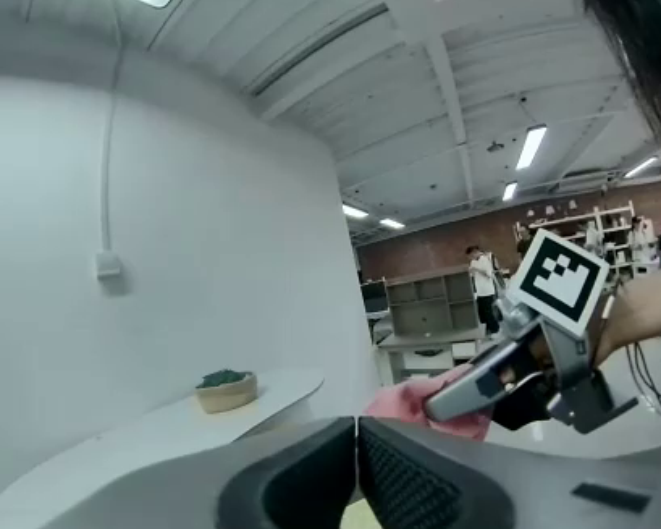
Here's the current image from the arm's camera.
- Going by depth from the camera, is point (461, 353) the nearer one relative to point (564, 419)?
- no
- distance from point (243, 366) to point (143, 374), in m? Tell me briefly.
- approx 0.49 meters
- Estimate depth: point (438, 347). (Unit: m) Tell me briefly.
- About 1.96 meters from the camera.
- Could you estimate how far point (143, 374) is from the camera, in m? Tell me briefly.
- About 0.78 meters.
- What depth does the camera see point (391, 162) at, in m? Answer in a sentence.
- I'd estimate 3.11 meters.
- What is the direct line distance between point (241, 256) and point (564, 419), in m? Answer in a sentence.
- That's roughly 1.42 meters.
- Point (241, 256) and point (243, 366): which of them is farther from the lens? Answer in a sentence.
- I'd go with point (241, 256).
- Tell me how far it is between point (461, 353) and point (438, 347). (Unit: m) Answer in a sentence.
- It comes to 0.21 meters.
